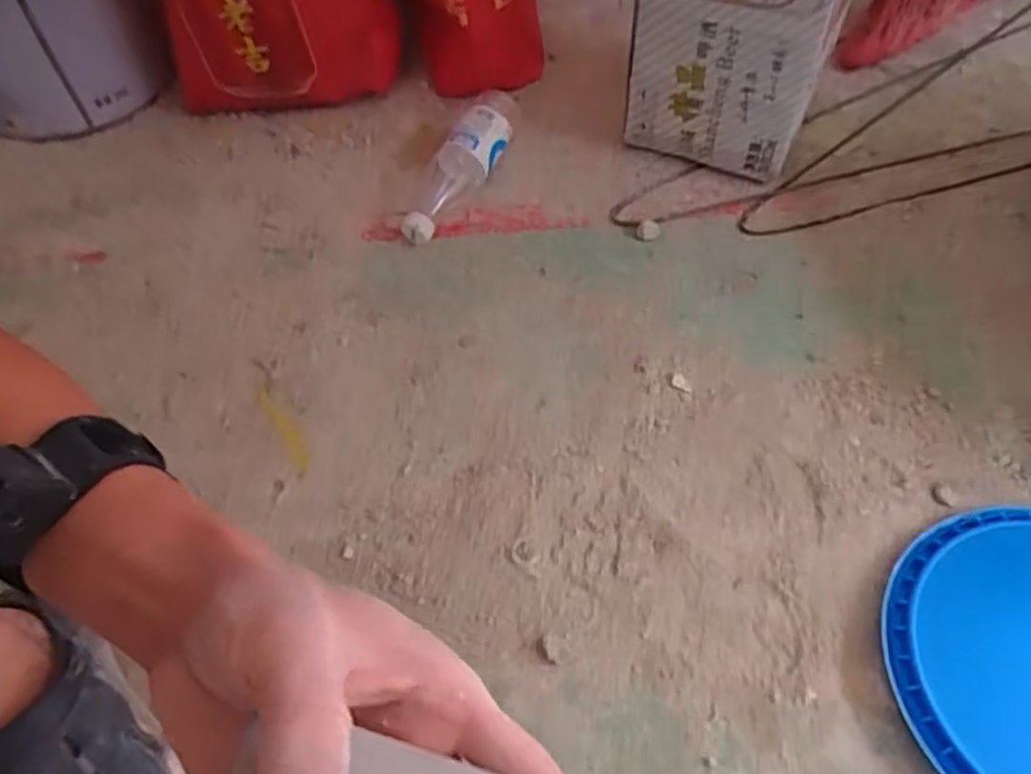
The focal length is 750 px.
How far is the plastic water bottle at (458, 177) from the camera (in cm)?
84.4
